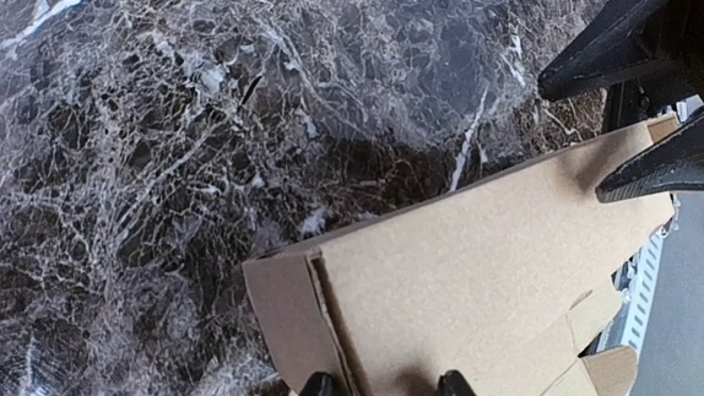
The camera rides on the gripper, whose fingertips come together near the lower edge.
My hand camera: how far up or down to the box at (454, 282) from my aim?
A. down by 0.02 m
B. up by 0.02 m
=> B
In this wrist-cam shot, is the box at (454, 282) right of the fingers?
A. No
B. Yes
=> B
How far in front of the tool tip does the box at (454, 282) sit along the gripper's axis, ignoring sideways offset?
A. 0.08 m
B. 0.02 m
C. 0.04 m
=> B
